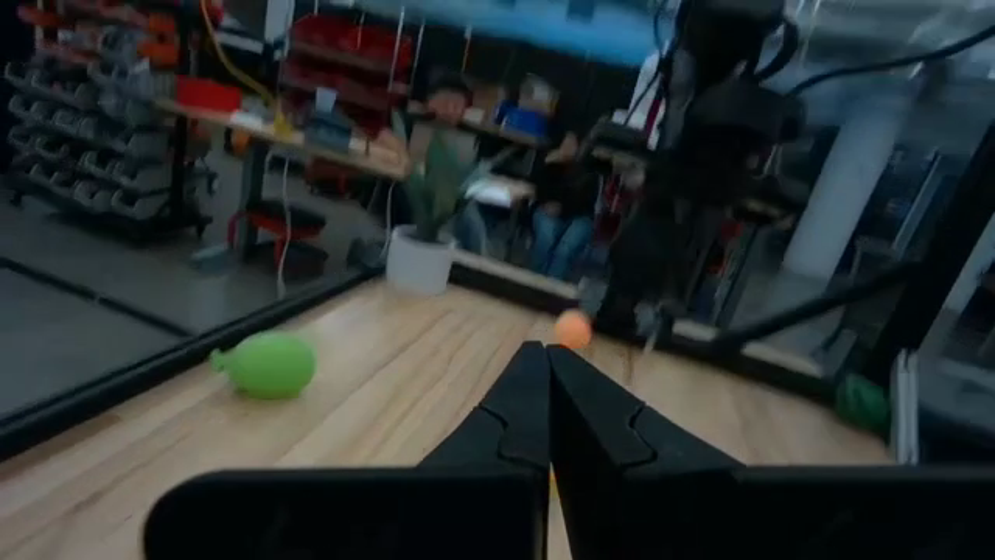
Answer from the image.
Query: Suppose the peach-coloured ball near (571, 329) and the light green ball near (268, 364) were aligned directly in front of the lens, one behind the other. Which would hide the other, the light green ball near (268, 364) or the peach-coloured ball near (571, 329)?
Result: The light green ball.
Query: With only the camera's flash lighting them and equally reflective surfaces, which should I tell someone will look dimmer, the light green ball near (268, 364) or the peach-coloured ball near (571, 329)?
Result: The peach-coloured ball.
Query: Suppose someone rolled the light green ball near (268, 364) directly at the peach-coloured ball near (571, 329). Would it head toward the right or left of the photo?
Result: Right.
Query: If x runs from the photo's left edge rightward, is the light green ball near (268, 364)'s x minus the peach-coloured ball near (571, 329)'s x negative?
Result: Yes.
